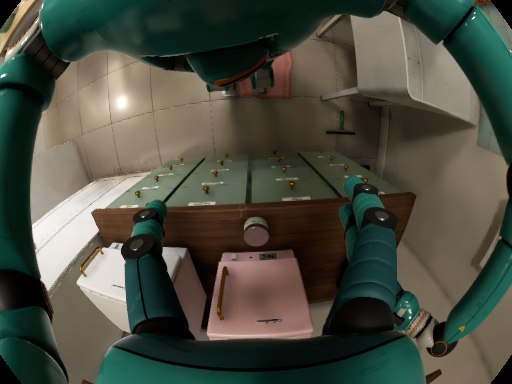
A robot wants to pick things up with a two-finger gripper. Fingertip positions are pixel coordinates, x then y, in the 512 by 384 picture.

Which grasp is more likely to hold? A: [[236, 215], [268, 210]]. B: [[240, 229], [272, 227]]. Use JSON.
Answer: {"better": "B", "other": "misses"}

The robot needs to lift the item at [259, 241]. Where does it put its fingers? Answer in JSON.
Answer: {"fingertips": [[241, 229], [271, 229]]}

